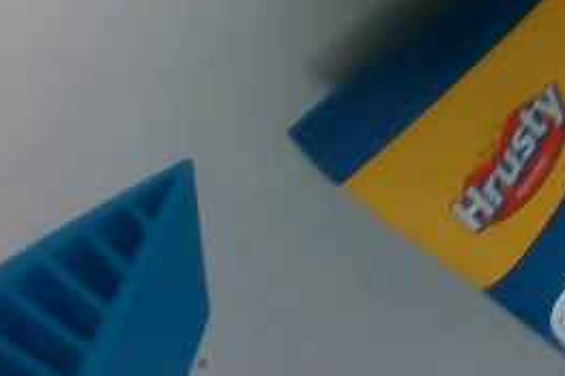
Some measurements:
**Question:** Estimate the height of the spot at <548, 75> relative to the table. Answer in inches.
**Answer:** Roughly 1.2 inches

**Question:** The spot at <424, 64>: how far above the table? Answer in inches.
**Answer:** Roughly 1.2 inches

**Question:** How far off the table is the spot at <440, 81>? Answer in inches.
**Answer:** Roughly 1.3 inches

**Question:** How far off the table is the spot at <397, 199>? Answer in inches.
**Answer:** Roughly 1.3 inches

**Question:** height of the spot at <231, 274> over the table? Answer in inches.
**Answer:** Roughly 0.0 inches

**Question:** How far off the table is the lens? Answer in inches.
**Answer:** Roughly 14.0 inches

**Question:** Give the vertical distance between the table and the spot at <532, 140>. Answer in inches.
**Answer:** Roughly 1.2 inches

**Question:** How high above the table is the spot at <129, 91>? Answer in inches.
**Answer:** Roughly 0.0 inches

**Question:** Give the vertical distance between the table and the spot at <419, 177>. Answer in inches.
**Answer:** Roughly 1.3 inches

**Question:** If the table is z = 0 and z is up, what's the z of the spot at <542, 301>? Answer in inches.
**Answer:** Roughly 1.2 inches

